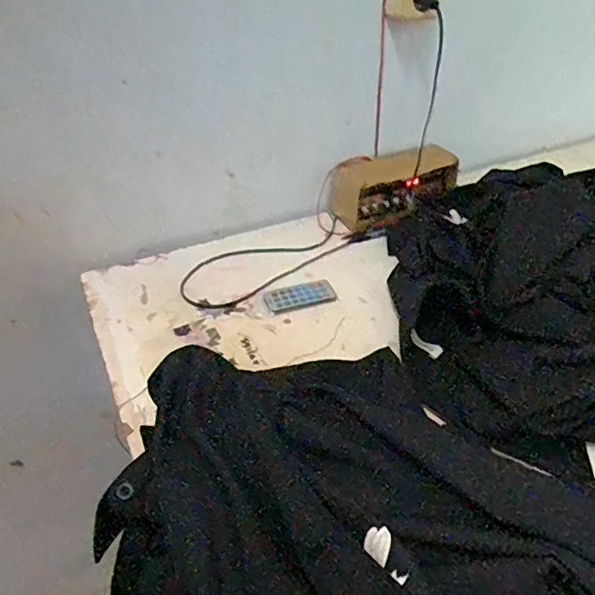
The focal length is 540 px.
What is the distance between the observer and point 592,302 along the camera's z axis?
531mm

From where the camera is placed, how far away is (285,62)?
0.704m

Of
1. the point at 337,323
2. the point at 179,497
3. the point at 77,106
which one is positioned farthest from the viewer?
the point at 337,323

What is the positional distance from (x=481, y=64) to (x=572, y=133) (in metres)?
0.271

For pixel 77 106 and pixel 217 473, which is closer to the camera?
pixel 217 473

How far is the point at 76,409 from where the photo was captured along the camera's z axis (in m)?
0.890

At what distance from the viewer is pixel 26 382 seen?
0.831 metres

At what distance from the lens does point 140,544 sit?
0.364 meters

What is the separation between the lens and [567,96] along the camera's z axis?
0.963 m

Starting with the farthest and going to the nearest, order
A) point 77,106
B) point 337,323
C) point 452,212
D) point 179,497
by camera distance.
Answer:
point 452,212 > point 337,323 > point 77,106 > point 179,497

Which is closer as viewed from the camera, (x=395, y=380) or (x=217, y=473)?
(x=217, y=473)

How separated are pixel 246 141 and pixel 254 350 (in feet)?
1.000

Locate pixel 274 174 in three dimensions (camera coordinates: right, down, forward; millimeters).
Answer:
(-33, -178, 783)

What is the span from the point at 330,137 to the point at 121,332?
40.1cm

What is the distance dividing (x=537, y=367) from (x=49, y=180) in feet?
1.923

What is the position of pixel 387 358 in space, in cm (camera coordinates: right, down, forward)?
(9.2, 6.2, 55.4)

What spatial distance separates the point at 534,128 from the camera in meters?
0.963

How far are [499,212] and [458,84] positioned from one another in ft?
0.904

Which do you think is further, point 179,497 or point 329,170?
point 329,170

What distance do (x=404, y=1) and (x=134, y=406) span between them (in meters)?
0.602

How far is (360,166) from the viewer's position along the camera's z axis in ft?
2.601

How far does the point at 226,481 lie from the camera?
378 millimetres

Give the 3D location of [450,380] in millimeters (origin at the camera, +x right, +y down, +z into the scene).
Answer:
(147, 80, 523)
